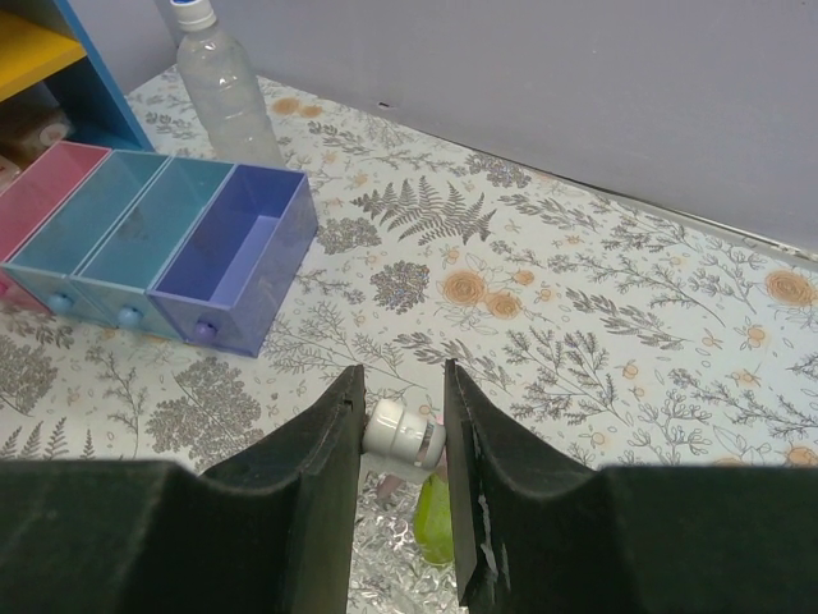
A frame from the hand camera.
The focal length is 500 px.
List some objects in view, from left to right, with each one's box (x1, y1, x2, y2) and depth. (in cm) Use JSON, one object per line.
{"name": "pink plastic drawer", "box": [0, 142, 110, 310], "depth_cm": 52.7}
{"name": "blue and yellow shelf", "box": [0, 0, 152, 151], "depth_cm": 51.7}
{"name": "teal plastic drawer", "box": [4, 152, 166, 325], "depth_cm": 46.6}
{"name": "teal plastic drawer", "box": [70, 159, 233, 339], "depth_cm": 46.1}
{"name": "purple plastic drawer", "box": [148, 165, 317, 357], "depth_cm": 48.7}

